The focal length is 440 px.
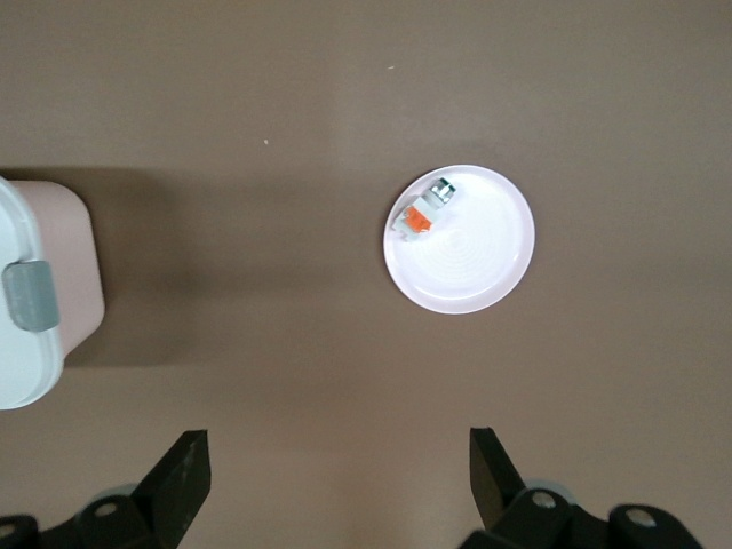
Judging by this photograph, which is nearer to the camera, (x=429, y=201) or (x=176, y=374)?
(x=429, y=201)

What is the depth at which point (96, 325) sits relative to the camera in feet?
1.792

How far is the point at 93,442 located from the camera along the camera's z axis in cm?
61.9

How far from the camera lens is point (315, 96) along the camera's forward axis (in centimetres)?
50.8

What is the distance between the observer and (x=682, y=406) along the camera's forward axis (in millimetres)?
625

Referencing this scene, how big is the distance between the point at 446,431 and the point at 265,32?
0.558m

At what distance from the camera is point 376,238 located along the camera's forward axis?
0.552 m

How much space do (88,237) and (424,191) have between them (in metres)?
0.403

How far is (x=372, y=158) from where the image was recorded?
20.77 inches

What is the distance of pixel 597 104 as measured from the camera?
517 millimetres

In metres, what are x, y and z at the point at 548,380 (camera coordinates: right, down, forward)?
(0.248, 0.144, 0.608)

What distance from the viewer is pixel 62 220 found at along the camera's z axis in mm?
464

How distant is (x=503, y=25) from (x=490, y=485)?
0.517 meters

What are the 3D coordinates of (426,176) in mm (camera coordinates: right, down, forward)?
(67, -116, 518)

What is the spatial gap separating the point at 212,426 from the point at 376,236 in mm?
351

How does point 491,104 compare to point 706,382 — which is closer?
point 491,104

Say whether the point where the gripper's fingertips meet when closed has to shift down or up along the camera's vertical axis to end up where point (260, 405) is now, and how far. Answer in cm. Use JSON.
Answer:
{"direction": "down", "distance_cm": 11.8}

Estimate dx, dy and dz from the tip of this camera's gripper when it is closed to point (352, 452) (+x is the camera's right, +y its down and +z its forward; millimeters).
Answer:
(-12, 192, 467)

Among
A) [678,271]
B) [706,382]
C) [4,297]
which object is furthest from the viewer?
[706,382]

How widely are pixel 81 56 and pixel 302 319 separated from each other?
1.290ft

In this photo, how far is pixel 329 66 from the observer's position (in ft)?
1.641

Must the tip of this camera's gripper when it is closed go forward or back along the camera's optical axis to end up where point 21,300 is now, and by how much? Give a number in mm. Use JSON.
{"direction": "forward", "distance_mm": 238}

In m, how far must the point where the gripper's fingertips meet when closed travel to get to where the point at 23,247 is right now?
0.389

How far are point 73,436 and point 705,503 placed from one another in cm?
93.6

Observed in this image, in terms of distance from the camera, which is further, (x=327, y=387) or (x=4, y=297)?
(x=327, y=387)

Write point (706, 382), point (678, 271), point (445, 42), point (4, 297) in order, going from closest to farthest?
point (4, 297) → point (445, 42) → point (678, 271) → point (706, 382)

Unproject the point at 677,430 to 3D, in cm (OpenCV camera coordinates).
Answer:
(44.8, 22.4, 63.5)
